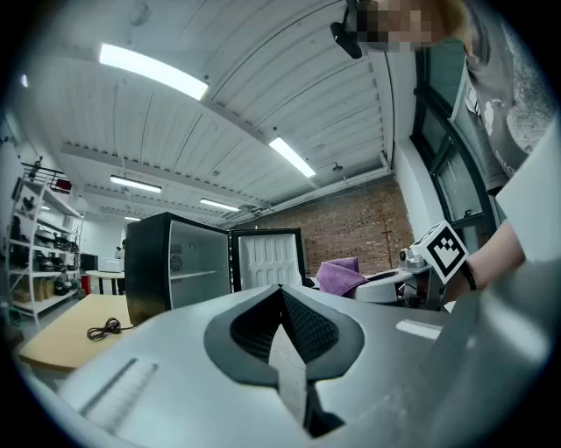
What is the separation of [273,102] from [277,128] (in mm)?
406

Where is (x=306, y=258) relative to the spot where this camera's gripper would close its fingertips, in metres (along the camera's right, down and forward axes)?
(0.706, 0.918, 3.241)

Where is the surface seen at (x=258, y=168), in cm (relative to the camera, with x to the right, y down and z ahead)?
(-43.6, -111.3, 261.7)

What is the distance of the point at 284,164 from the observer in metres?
2.559

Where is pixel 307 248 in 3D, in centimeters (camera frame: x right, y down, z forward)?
(73.8, 71.8, 338.0)

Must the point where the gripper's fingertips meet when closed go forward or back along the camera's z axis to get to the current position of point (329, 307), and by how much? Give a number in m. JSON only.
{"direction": "back", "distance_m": 0.041}

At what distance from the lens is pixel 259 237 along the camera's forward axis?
0.741 m

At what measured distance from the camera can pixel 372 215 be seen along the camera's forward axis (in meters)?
2.563

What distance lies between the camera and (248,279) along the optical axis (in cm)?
66.6

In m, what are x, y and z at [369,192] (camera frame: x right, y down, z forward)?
(2.075, -0.684, 2.654)

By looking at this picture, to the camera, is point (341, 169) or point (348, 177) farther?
point (348, 177)

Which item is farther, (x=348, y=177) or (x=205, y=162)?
(x=348, y=177)

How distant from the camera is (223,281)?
25.84 inches

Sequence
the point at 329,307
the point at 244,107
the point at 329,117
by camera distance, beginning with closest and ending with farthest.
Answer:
the point at 329,307 < the point at 244,107 < the point at 329,117

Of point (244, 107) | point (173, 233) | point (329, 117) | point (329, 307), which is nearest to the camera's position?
point (329, 307)

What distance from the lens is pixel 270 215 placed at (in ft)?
13.990

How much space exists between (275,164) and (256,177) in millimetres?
599

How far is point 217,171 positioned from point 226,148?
0.702m

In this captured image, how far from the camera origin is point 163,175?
2.123 m

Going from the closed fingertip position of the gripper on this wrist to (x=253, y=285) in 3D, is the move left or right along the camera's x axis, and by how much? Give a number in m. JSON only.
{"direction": "left", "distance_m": 0.145}

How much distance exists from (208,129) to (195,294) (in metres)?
2.045

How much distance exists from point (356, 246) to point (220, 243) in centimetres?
289.8

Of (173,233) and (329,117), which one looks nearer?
(173,233)

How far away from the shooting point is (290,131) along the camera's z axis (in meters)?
1.776

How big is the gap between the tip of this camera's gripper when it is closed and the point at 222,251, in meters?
0.678

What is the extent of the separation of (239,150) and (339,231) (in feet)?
8.919

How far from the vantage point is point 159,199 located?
3.089 m
